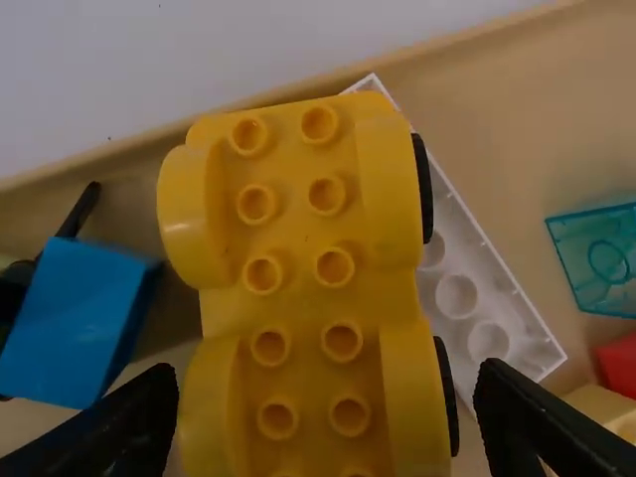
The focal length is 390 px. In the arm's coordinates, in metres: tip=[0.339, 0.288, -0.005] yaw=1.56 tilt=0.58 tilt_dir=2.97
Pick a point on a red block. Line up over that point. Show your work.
Red block: pixel (617, 357)
Where the gripper would land: (328, 383)
Error right in the image ≈ 0.088 m
Error up in the image ≈ 0.002 m
Image right, in the arm's axes = (cos(yaw), sin(yaw)) = (cos(1.56), sin(1.56)) = (0.011, 1.000)
Image up, in the arm's axes = (-sin(yaw), cos(yaw)) = (-1.000, 0.011)
Move = error right × image right + error up × image up = 0.088 × (0.011, 1.000) + 0.002 × (-1.000, 0.011) = (-0.001, 0.088) m
New position = tip + move = (0.339, 0.288) + (-0.001, 0.088) = (0.338, 0.376) m
Distance to move = √((-0.001)² + 0.088²) = 0.088 m
Lined up already (within 0.02 m)? 0.088 ≥ 0.02, so no
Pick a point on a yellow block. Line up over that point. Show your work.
Yellow block: pixel (288, 203)
Where the gripper would land: (328, 383)
Error right in the image ≈ -0.010 m
Error up in the image ≈ 0.041 m
Image right, in the arm's axes = (cos(yaw), sin(yaw)) = (cos(1.56), sin(1.56)) = (0.011, 1.000)
Image up, in the arm's axes = (-sin(yaw), cos(yaw)) = (-1.000, 0.011)
Move = error right × image right + error up × image up = -0.010 × (0.011, 1.000) + 0.041 × (-1.000, 0.011) = (-0.041, -0.010) m
New position = tip + move = (0.339, 0.288) + (-0.041, -0.010) = (0.298, 0.278) m
Distance to move = √((-0.041)² + (-0.010)²) = 0.042 m
Lined up already (within 0.02 m)? 0.042 ≥ 0.02, so no
